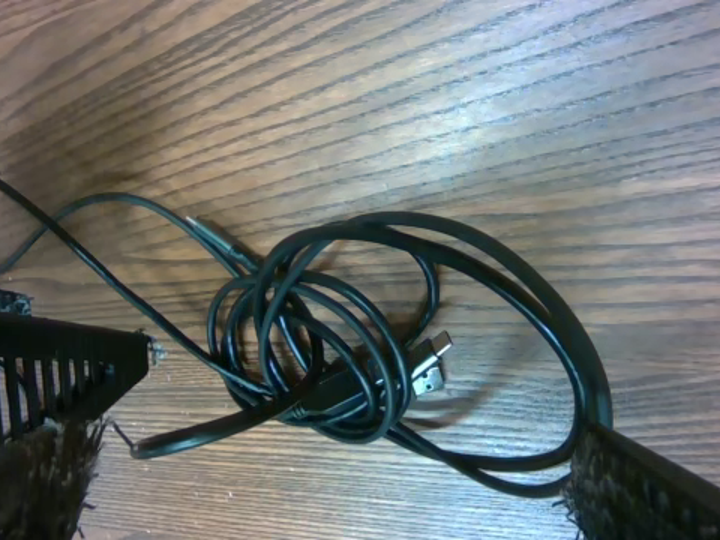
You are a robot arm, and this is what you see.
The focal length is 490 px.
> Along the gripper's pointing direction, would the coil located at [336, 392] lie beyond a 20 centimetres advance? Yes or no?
no
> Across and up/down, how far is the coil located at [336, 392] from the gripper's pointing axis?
0.1 centimetres left, 5.9 centimetres down
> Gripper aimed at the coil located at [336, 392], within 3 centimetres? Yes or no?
no
